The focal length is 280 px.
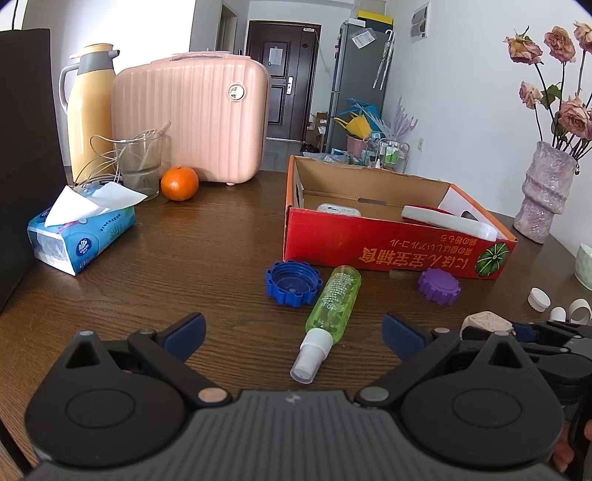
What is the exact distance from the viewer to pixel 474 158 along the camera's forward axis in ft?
3.53

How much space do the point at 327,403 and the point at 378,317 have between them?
21.8cm

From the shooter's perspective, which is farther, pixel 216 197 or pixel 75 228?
pixel 216 197

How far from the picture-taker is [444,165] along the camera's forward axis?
4.503 feet

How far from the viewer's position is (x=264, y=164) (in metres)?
3.24

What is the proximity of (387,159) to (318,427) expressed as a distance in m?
1.98

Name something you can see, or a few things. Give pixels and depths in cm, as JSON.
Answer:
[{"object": "green spray bottle", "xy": [335, 300], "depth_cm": 22.7}, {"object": "blue cap", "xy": [292, 283], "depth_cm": 27.8}, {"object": "tissue pack", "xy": [80, 231], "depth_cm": 24.1}]

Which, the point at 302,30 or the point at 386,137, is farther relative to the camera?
the point at 302,30

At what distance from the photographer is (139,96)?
1.247ft

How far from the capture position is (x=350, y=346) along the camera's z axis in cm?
22.4

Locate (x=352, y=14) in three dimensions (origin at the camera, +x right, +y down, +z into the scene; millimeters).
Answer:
(827, -3317, 2863)

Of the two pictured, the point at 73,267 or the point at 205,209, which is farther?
the point at 205,209

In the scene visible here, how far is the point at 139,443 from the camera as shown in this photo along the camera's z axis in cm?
3.8

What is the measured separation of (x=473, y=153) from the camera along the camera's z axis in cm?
108.5

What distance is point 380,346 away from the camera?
0.745ft

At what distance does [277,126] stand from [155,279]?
4.60m

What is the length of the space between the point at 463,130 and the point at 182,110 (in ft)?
4.50

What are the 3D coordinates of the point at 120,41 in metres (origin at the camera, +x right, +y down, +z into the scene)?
(-1.777, -2.091, 1.800)
